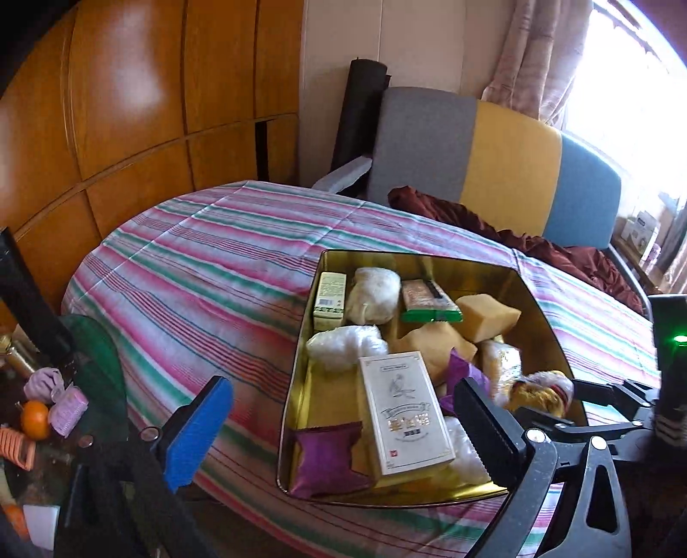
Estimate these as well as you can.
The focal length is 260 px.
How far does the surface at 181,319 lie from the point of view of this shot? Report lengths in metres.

Approx. 0.293 m

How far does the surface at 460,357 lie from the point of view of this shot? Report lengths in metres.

Approx. 0.216 m

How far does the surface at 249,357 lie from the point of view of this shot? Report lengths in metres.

Approx. 0.261 m

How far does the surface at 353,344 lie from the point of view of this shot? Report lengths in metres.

Approx. 0.235 m

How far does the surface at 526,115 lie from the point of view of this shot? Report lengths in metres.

Approx. 0.666 m

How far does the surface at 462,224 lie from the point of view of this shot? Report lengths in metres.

Approx. 0.570 m

